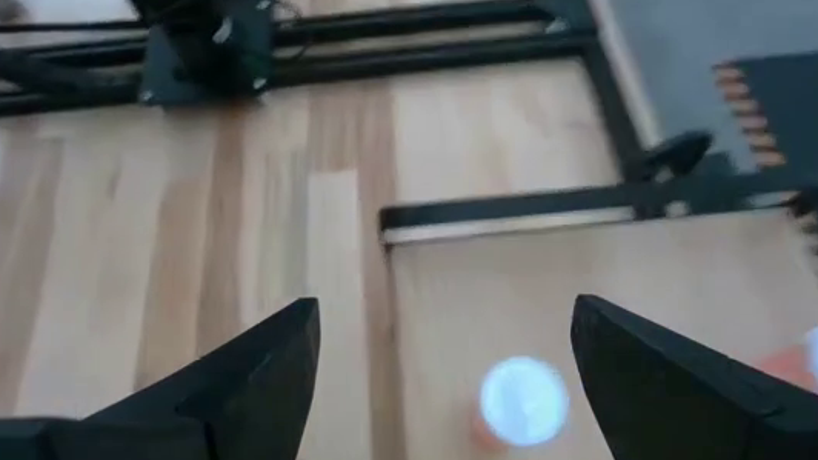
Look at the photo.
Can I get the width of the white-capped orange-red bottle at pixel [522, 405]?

Roughly 28 mm.

